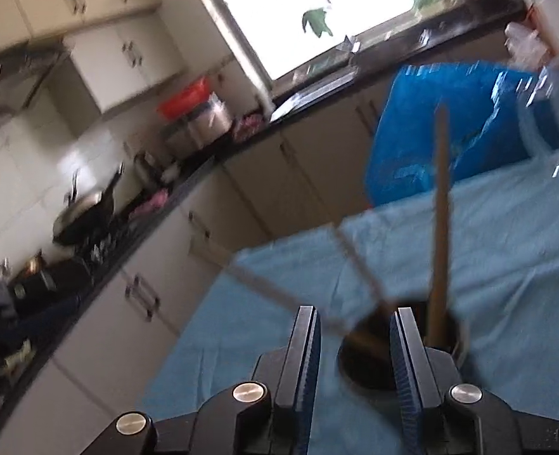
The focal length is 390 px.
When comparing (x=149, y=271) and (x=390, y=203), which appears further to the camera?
(x=149, y=271)

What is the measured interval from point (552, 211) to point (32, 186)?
1.864 metres

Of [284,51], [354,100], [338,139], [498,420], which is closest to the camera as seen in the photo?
[498,420]

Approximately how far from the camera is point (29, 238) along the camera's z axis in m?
1.446

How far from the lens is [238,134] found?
1.887 meters

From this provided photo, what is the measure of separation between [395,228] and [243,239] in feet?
4.312

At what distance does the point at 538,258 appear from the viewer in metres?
0.310

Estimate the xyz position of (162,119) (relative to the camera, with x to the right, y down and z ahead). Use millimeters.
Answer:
(-740, -649, 2271)

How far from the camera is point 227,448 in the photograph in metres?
0.065

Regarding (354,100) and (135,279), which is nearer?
(135,279)

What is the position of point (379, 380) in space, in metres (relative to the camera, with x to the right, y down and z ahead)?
(0.062, 0.101, 0.235)

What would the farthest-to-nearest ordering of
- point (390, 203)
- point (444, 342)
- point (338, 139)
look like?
point (338, 139), point (390, 203), point (444, 342)

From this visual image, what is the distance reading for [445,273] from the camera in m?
0.208

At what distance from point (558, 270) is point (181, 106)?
2.026m

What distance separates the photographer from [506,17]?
3.322 feet

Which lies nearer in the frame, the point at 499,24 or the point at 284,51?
the point at 499,24

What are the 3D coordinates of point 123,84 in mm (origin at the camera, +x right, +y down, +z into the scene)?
(-799, -687, 1729)

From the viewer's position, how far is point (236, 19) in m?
2.027

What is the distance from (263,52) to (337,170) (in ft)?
3.216

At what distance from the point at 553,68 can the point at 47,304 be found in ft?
1.451

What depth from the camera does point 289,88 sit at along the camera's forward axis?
2.038 meters

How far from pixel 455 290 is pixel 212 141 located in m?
1.552

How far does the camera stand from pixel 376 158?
0.733 meters
